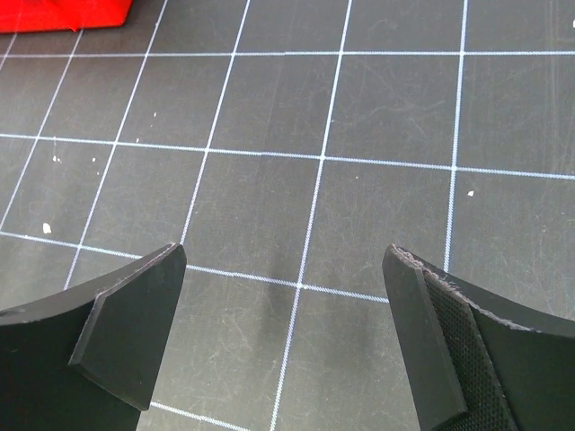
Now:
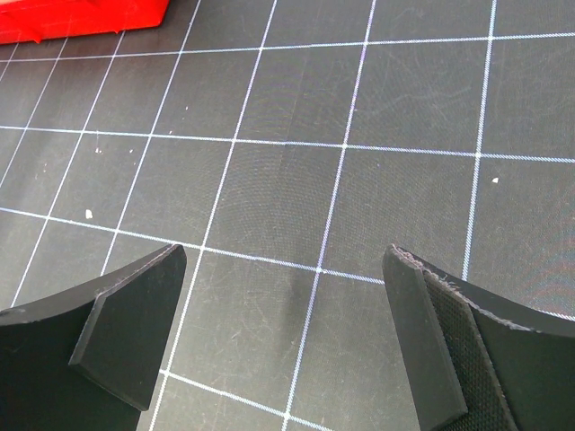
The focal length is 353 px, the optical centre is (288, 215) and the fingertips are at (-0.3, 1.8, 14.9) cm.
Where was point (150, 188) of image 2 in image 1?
[116, 200]
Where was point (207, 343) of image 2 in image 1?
[184, 365]
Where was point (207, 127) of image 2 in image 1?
[178, 135]
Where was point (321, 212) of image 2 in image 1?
[300, 225]
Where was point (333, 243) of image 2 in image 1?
[313, 258]
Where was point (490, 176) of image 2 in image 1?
[465, 189]
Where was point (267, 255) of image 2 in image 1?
[245, 270]
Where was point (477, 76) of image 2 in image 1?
[450, 90]
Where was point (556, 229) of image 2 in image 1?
[528, 241]
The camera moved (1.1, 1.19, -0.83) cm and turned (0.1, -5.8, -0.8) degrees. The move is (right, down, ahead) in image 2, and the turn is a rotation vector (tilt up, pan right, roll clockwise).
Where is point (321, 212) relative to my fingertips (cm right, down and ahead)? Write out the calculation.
Same point in image 1: (300, 225)
Lens distortion: small
With the camera's turn undone = (300, 225) rotated by (-0.1, 5.8, 0.8) degrees = (336, 226)
Disparity in x = 336 - 321 = 15 px
Pixels from centre = 336 - 288 = 48 px
Depth = (focal length * move right - pixels from centre * move ahead) / disparity = (353 * 1.1 - 48 * (-0.83)) / 15 = (388.3 - (-39.84)) / 15 = 428.14 / 15 = 28.5 cm
Right of the camera = (x - centre x) * depth / focal length = (321 - 288) * 28.5 / 353 = 2.7 cm
Down from the camera = (y - centre y) * depth / focal length = (212 - 215) * 28.5 / 353 = -0.2 cm
From the fingertips = (right, down, depth) - fingertips = (2.7, -0.2, 28.5) - (-0.3, 1.8, 14.9) = (3.0, -2.0, 13.6) cm
Between the fingers? no
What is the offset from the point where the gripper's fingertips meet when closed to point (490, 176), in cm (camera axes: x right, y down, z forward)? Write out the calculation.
Same point in image 1: (465, 189)
Lens distortion: small
With the camera's turn undone = (465, 189) rotated by (-0.1, 5.8, 0.8) degrees = (513, 191)
Disparity in x = 513 - 490 = 23 px
Pixels from centre = 513 - 288 = 225 px
Depth = (focal length * move right - pixels from centre * move ahead) / disparity = (353 * 1.1 - 225 * (-0.83)) / 23 = (388.3 - (-186.75)) / 23 = 575.05 / 23 = 25.0 cm
Right of the camera = (x - centre x) * depth / focal length = (490 - 288) * 25.0 / 353 = 14.3 cm
Down from the camera = (y - centre y) * depth / focal length = (176 - 215) * 25.0 / 353 = -2.8 cm
From the fingertips = (right, down, depth) - fingertips = (14.3, -2.8, 25.0) - (-0.3, 1.8, 14.9) = (14.6, -4.6, 10.1) cm
Between the fingers? no
